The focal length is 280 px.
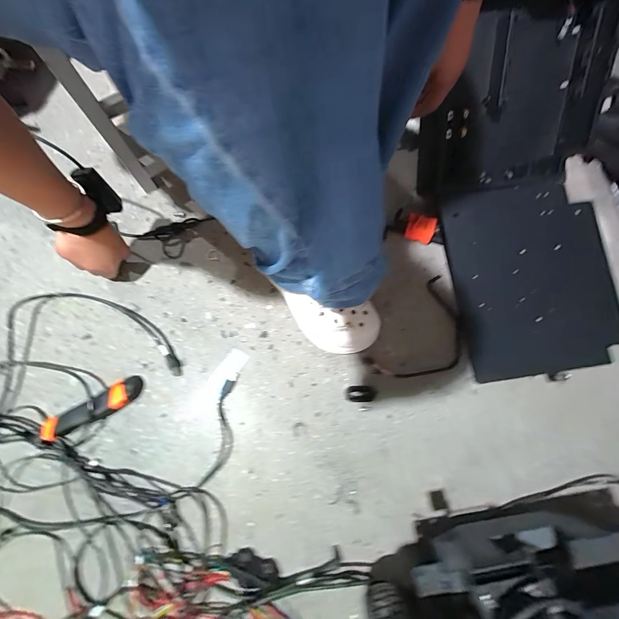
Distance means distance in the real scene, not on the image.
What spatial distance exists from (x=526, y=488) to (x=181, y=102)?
24.47 inches

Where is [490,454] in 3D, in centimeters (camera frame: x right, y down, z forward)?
(29.3, 23.4, 45.4)

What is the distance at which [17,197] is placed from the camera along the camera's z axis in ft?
1.009

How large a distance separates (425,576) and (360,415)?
0.648ft

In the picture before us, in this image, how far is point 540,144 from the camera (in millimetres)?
570

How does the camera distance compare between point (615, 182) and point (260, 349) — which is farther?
point (615, 182)

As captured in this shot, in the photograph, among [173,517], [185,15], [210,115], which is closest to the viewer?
[185,15]

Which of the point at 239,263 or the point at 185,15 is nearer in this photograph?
the point at 185,15

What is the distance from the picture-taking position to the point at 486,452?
456 millimetres

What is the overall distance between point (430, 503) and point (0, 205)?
93.9 cm

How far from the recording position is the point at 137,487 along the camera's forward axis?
41.6cm

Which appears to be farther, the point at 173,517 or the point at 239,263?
the point at 239,263

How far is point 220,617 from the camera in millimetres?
374

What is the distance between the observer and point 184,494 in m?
0.416

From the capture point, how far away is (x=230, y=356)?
481mm

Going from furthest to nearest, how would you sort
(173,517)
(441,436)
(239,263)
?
(239,263) > (441,436) > (173,517)

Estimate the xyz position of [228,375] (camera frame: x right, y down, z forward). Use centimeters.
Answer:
(-13.6, 11.1, 47.2)

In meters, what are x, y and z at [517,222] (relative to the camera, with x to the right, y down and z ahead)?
(0.400, -0.167, 0.538)

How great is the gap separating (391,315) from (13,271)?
0.696 meters

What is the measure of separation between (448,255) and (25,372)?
75.4 cm

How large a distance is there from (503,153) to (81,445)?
92.6 centimetres

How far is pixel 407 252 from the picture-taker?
0.540 metres

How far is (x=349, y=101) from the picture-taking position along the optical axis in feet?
0.578
